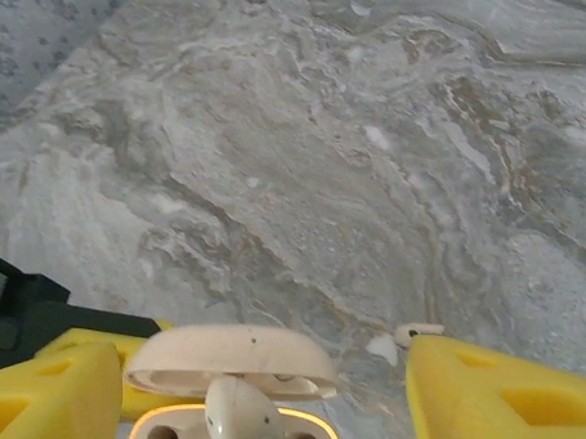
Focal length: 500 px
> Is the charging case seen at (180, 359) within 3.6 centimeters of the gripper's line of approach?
Yep.
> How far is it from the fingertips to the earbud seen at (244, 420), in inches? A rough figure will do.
1
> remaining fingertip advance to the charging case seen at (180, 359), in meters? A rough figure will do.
0.02
